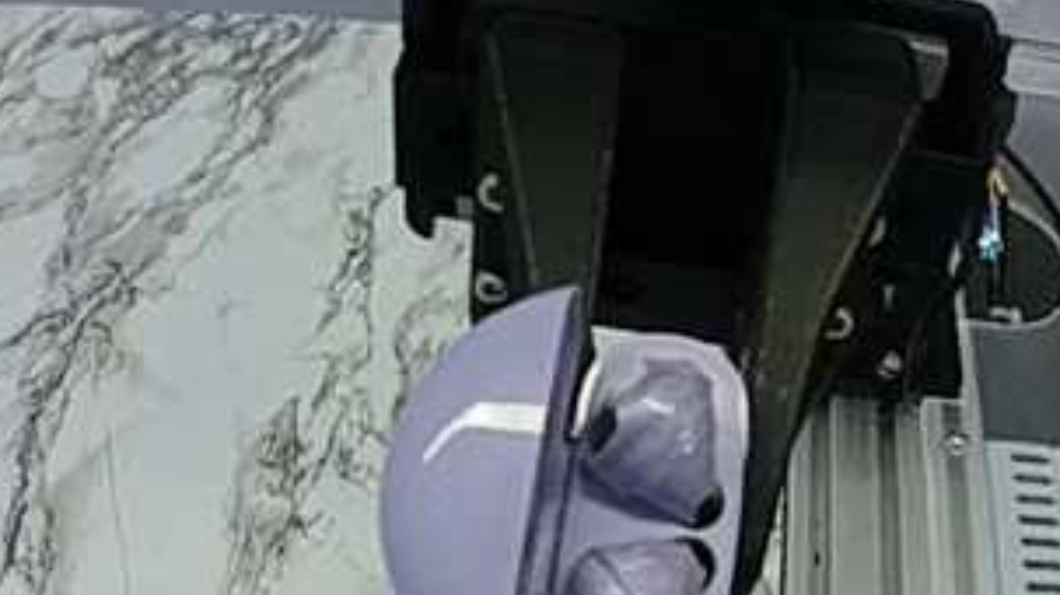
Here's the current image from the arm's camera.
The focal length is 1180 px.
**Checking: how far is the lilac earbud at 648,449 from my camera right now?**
13.3 centimetres

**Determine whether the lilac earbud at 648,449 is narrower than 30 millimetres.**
Yes

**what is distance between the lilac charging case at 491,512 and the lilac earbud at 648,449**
2.4 centimetres

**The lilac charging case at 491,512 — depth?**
11.6 centimetres

